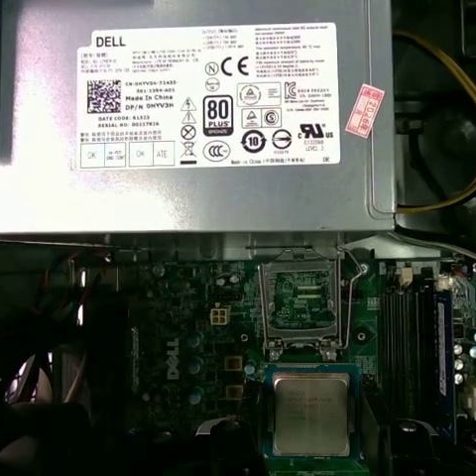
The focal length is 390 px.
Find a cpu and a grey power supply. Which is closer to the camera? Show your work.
Cpu: pixel (311, 415), depth ≈ 15.1 cm
Grey power supply: pixel (172, 198), depth ≈ 11.4 cm
Compare the depths: 11.4 < 15.1
Answer: grey power supply
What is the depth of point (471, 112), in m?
0.268
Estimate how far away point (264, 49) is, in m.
0.115
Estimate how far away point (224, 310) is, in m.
0.251
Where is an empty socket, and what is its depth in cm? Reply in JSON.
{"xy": [299, 302], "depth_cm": 25.4}
